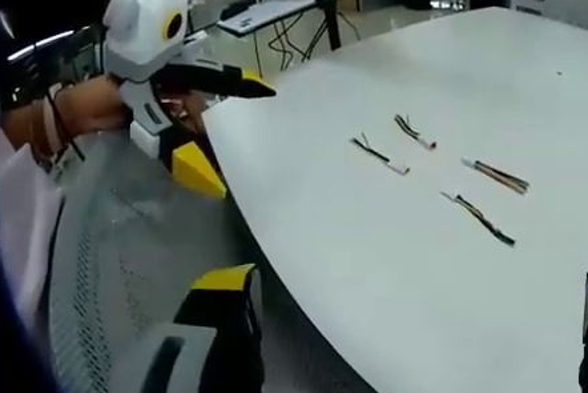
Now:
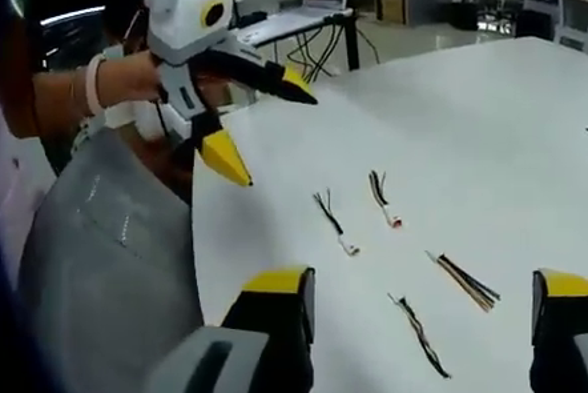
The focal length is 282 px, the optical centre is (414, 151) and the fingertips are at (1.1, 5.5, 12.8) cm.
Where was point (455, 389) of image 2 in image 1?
[521, 253]
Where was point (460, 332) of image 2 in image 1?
[509, 211]
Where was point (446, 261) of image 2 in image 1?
[481, 165]
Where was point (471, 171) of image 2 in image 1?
[476, 106]
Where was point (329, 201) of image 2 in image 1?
[367, 141]
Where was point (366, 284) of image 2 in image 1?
[422, 192]
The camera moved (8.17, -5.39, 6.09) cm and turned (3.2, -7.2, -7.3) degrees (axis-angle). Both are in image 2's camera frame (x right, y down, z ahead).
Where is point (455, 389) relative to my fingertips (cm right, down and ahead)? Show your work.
Same point in image 1: (521, 253)
Lens distortion: large, but it mostly cancels out here
Corrected for the turn = (521, 253) rotated by (-3.2, 7.2, 7.3) degrees = (551, 294)
Shift in x = 551 - 455 = 96 px
Pixels from centre = 551 - 414 = 137 px
Depth = (focal length * move right - pixels from centre * move ahead) / shift = (282 * 8.17 - 137 * 6.09) / 96 = (2303.94 - 834.33) / 96 = 1469.61 / 96 = 15.3 cm
Right of the camera ≈ 3.1 cm
Down from the camera ≈ 17.8 cm
Offset = (right, down, depth) - fingertips = (3.1, 17.8, 15.3) - (1.1, 5.5, 12.8) = (2.0, 12.3, 2.5) cm
If I closed now, would that point be between the fingertips? no
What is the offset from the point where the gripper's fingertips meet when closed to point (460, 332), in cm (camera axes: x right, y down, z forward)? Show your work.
Same point in image 1: (509, 211)
Lens distortion: too large to triangulate
Depth by eye ≈ 18.6 cm
Right of the camera ≈ 3.7 cm
Down from the camera ≈ 14.1 cm
Offset = (right, down, depth) - fingertips = (3.7, 14.1, 18.6) - (1.1, 5.5, 12.8) = (2.6, 8.6, 5.8) cm
If I closed now, would that point be between the fingertips? no
